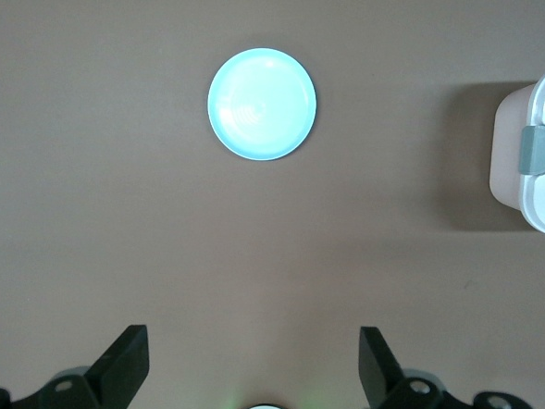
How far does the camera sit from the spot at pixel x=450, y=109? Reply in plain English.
Relative to the camera, the spot at pixel x=450, y=109 sits at a depth of 61.7 centimeters.
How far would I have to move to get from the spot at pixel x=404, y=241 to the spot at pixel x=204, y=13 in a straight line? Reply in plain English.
The Euclidean distance from the spot at pixel x=404, y=241 to the spot at pixel x=204, y=13 measures 53.8 centimeters.
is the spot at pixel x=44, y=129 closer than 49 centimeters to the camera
Nope.
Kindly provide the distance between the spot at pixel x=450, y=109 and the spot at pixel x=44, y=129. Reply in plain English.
In the real scene, the spot at pixel x=450, y=109 and the spot at pixel x=44, y=129 are separated by 72.9 centimeters, point to point.
